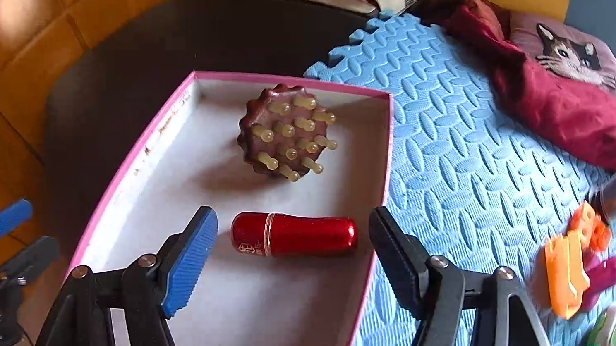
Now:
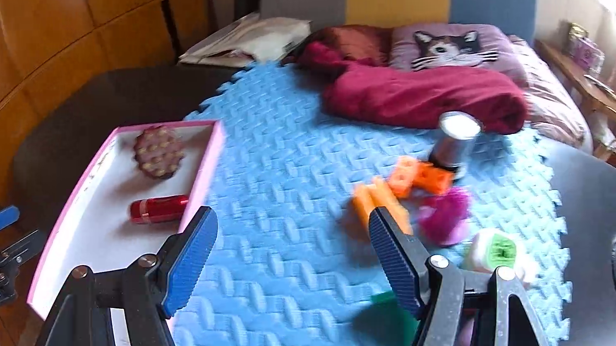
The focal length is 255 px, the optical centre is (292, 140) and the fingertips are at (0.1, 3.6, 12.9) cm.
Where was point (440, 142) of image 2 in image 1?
[609, 192]
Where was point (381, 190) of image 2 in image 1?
[576, 250]
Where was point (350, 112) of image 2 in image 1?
[536, 122]
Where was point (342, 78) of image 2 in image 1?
[525, 72]
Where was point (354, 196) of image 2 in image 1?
[545, 248]
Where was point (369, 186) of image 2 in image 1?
[566, 242]
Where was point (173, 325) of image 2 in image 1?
out of view
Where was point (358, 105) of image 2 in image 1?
[540, 114]
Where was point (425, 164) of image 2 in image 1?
[597, 217]
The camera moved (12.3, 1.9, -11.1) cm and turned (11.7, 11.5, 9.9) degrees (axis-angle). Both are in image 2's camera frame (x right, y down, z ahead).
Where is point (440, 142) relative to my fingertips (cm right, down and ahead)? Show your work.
In image 1: (609, 192)
Lens distortion: too large to triangulate
Estimated depth ~ 23.4 cm
Right of the camera ~ 15.5 cm
Down from the camera ~ 0.2 cm
Offset = (right, down, depth) - fingertips = (15.5, 0.2, 23.4) - (0.1, 3.6, 12.9) = (15.4, -3.4, 10.5) cm
Between the fingers? no
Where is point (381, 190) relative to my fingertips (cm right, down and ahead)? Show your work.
In image 1: (576, 250)
Lens distortion: too large to triangulate
Estimated depth ~ 21.8 cm
Right of the camera ~ 8.1 cm
Down from the camera ~ 4.5 cm
Offset = (right, down, depth) - fingertips = (8.1, 4.5, 21.8) - (0.1, 3.6, 12.9) = (8.0, 0.9, 8.9) cm
Between the fingers? no
